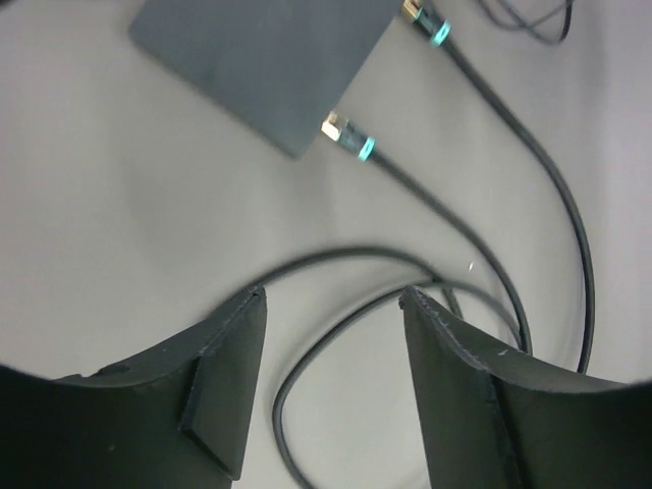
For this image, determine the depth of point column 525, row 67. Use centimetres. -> Approx. 27.1 centimetres.
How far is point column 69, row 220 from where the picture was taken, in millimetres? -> Approx. 207 millimetres.
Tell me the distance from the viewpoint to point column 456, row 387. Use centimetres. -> Approx. 8.4 centimetres.
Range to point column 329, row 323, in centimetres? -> Approx. 26.1 centimetres.
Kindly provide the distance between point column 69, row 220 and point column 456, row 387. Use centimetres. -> Approx. 20.9 centimetres.
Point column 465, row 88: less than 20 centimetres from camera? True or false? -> False.
